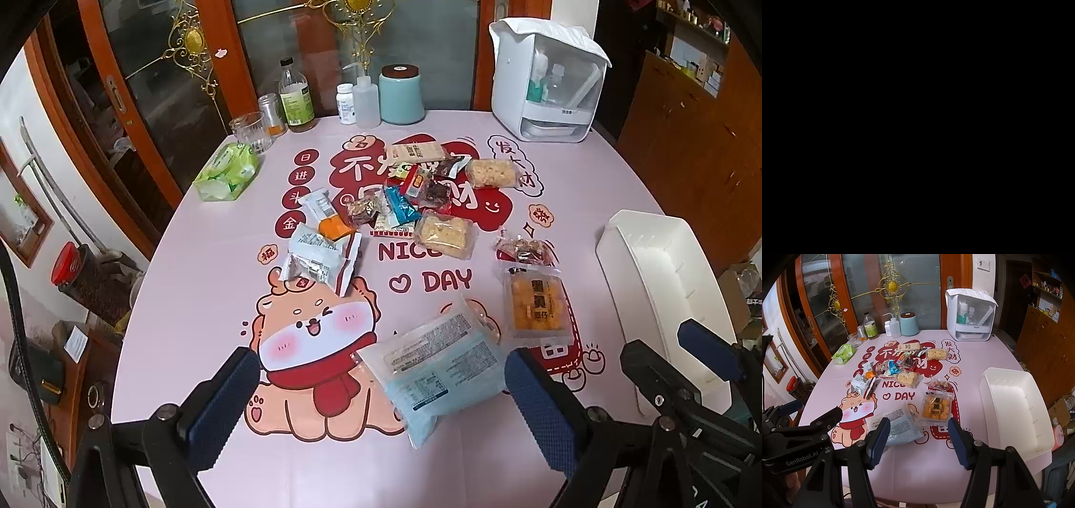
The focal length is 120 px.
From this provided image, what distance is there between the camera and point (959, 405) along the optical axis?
1.236 feet

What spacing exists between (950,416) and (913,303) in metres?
0.700

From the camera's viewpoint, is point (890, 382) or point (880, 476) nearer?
point (880, 476)

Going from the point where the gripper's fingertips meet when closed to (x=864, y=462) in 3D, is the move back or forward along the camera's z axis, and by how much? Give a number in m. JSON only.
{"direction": "back", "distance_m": 0.063}

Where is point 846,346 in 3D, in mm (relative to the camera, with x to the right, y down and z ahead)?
(-439, -252, 596)

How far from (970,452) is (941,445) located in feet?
0.852

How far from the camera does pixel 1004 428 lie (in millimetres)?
304

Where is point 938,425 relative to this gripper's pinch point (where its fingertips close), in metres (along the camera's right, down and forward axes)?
(0.054, 0.066, 0.189)

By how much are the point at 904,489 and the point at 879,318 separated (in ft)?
3.024

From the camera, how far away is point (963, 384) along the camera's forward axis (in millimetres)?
430

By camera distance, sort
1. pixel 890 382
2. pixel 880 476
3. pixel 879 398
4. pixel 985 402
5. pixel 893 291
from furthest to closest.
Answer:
pixel 893 291, pixel 890 382, pixel 879 398, pixel 985 402, pixel 880 476

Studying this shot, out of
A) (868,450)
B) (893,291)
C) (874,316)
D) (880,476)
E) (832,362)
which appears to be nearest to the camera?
(868,450)

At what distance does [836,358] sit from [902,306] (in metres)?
0.527

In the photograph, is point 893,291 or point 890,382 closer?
point 890,382

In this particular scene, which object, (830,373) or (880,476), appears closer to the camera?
(880,476)

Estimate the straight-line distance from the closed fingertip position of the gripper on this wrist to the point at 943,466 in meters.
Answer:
0.228

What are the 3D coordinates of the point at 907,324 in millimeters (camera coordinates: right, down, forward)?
(-68, -373, 626)

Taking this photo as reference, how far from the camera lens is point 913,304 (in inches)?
25.00

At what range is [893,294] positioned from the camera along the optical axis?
0.565 meters

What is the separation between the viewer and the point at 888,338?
2.291 ft

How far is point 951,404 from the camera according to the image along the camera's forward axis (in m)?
0.384

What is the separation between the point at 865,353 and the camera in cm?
61.8

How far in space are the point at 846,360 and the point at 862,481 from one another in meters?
0.690

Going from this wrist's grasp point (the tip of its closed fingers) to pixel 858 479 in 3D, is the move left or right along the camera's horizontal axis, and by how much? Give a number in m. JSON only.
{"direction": "left", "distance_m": 0.036}

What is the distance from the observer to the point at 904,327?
64.9 centimetres

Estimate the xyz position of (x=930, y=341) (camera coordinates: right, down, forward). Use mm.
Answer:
(64, -263, 636)

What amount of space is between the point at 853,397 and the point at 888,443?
257mm
